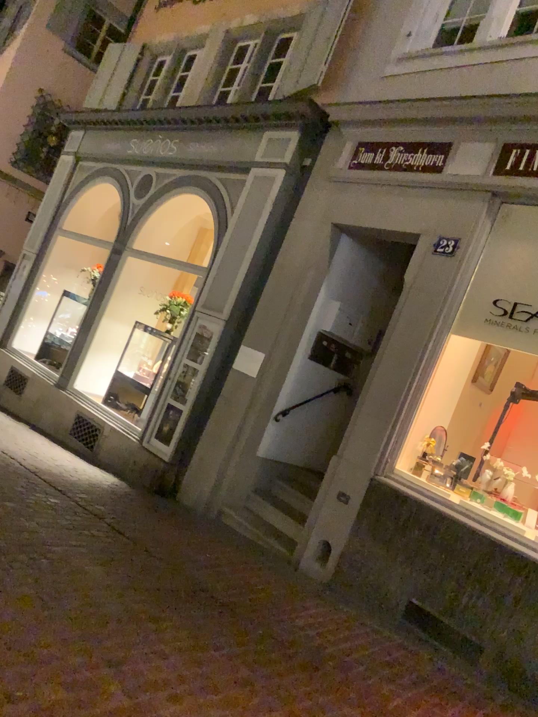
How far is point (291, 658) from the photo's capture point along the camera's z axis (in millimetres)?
3252

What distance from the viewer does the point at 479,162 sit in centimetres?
482

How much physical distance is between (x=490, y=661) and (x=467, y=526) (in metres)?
0.82

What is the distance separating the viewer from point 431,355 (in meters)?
4.77

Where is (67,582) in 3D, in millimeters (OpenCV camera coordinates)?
(-1079, 1245, 3189)

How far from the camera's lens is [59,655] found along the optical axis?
245 cm

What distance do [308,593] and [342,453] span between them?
3.70ft

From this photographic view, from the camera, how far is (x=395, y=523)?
175 inches

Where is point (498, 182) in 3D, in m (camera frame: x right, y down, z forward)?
(1.80, -1.32, 4.64)

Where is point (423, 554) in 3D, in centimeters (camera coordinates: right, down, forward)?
(111, 146, 425)

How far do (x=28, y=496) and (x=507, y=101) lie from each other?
4759 millimetres

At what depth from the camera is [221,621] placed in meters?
3.41

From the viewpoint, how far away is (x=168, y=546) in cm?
451

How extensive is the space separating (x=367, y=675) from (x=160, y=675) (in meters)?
1.35

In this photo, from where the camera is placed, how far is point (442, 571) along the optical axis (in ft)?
13.6

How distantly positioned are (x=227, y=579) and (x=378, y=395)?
1.87m

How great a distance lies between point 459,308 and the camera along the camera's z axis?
475 centimetres
